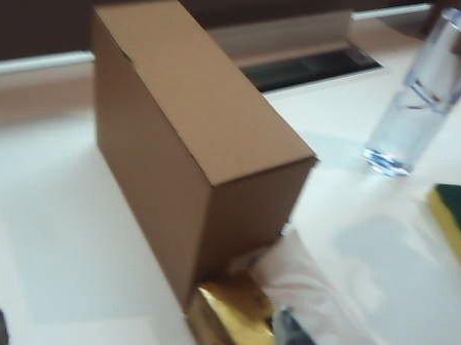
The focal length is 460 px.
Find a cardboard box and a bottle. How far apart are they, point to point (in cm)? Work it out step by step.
Cardboard box: at (209, 167), depth ≈ 31.5 cm
Bottle: at (458, 46), depth ≈ 47.9 cm
Difference across the image ≈ 28.7 cm
Depth difference = 47.9 - 31.5 = 16.4 cm
Distance = sqrt(difference across the image^2 + depth difference^2) = sqrt(28.7^2 + 16.4^2) = 33.1 cm
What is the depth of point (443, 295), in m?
0.48
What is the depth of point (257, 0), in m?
0.73
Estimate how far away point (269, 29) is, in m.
0.75
